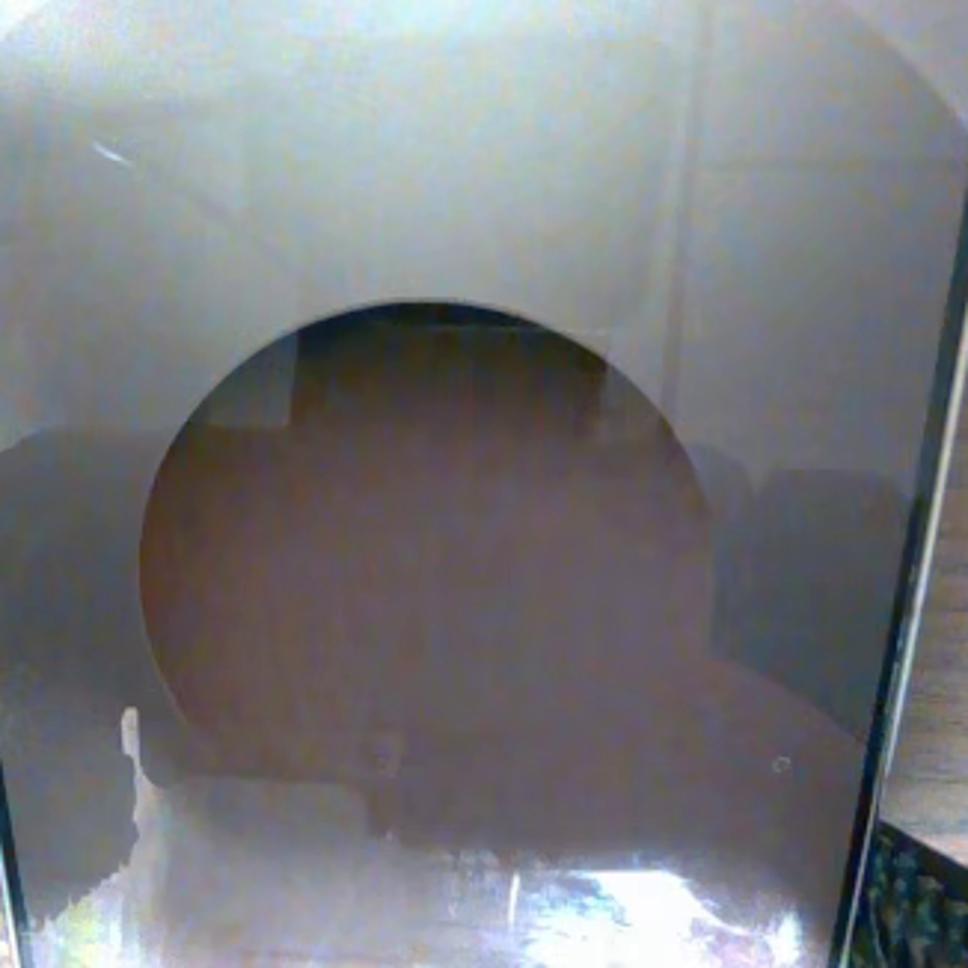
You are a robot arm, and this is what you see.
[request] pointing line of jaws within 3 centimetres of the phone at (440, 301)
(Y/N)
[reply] N
